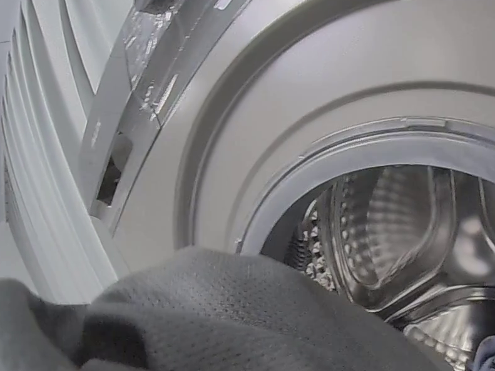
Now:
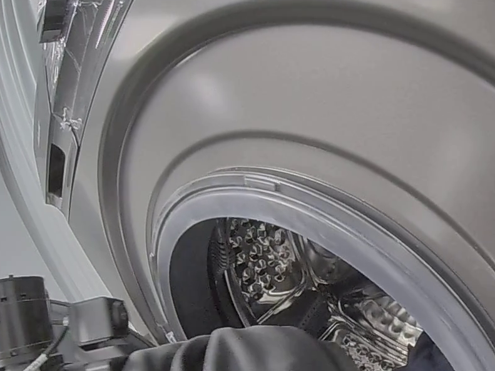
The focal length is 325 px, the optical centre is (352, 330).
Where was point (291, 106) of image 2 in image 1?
[462, 56]
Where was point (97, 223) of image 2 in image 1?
[160, 222]
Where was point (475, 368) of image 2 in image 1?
out of view
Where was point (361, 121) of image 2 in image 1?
out of view
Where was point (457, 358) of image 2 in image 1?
out of view
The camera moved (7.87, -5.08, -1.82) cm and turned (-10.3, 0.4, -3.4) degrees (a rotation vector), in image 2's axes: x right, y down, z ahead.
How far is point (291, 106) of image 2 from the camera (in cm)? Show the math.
In image 1: (462, 56)
Lens distortion: too large to triangulate
Depth ≈ 10.8 cm
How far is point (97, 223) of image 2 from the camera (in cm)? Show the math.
In image 1: (160, 222)
Lens distortion: too large to triangulate
Depth ≈ 26.1 cm
